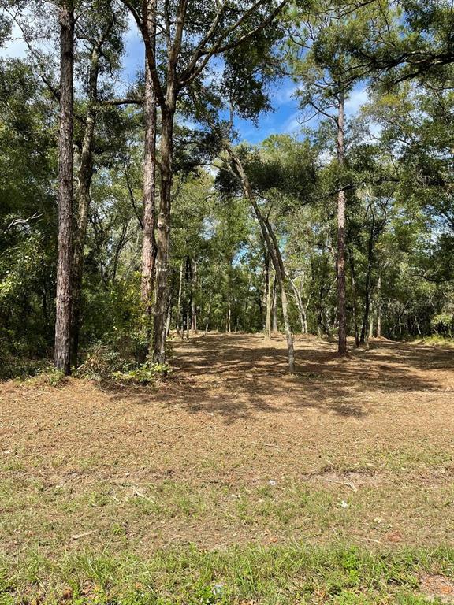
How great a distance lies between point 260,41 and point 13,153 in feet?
25.1

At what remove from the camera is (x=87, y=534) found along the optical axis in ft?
8.47

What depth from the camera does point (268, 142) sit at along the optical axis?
1477 centimetres

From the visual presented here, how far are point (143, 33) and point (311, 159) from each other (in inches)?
306

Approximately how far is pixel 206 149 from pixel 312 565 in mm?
10544

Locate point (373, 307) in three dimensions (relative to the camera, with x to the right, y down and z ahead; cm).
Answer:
(1204, 42, 2961)

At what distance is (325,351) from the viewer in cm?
1468

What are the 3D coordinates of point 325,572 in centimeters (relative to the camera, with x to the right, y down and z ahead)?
(60, 164, 219)

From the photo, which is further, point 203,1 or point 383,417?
point 203,1

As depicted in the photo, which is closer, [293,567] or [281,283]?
[293,567]

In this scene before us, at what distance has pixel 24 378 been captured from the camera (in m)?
6.68

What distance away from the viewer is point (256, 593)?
2.05m

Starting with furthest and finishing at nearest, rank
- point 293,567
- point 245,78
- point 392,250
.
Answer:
1. point 392,250
2. point 245,78
3. point 293,567

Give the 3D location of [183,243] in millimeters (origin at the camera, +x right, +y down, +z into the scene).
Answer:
(-2503, -3359, 20562)

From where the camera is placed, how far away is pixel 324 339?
23.4 metres

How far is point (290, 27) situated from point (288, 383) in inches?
318

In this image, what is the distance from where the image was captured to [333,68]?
8.56 metres

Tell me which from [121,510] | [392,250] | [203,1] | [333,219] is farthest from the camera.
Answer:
[392,250]

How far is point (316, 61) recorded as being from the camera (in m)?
8.93

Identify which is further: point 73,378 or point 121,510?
point 73,378

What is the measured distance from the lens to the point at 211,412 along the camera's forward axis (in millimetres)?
5512

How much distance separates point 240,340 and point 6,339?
12908 millimetres

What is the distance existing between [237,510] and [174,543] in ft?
2.08
